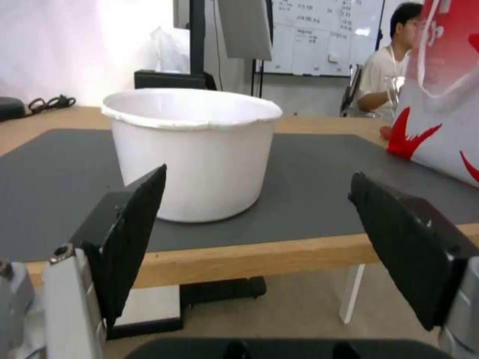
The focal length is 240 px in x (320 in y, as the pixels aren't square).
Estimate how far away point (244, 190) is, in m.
0.305
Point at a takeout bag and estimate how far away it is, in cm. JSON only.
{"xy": [439, 100], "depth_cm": 45.6}
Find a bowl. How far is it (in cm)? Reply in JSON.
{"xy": [194, 160], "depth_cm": 26.1}
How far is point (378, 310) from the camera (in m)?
1.293
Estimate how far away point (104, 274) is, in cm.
7.9
